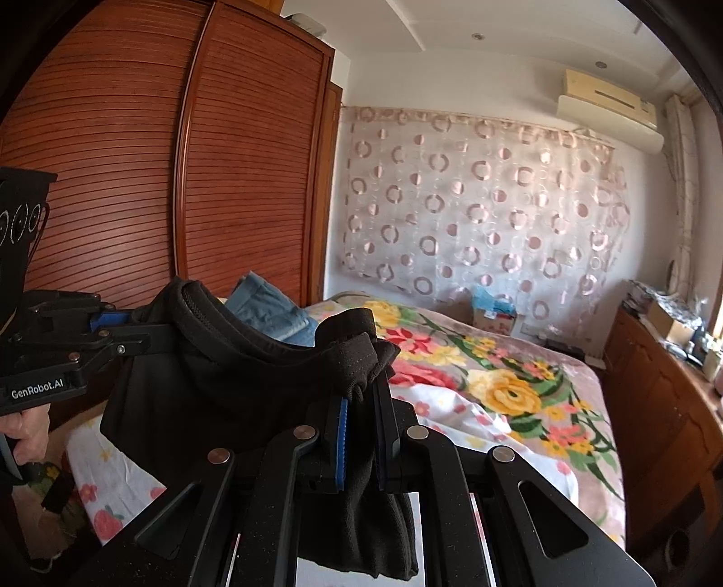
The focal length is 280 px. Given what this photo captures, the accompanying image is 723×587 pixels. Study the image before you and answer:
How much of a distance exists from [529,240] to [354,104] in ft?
5.650

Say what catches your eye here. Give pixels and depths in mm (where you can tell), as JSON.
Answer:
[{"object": "wooden wardrobe", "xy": [158, 181], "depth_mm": 626}, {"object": "waistband", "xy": [253, 343]}]

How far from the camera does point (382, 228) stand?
212.0 cm

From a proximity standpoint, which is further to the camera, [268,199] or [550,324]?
[550,324]

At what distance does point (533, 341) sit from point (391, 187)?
1502mm

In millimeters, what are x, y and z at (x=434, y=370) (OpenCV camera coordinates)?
(281, 210, 1018)

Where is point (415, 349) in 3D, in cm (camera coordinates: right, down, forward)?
(23.6, 14.8, 113.8)

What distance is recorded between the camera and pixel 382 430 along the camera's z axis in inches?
3.06

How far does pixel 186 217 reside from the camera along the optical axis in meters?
0.769

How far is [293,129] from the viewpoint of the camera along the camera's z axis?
1034mm

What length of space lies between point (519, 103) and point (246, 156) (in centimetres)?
180.9

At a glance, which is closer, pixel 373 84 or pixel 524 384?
pixel 524 384

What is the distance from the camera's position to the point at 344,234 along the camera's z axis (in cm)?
229.2

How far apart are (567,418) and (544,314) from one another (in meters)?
1.130

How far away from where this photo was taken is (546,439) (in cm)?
68.4

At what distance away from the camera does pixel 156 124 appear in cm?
53.9

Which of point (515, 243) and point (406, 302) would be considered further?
point (406, 302)

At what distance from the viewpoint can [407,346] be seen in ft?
3.795
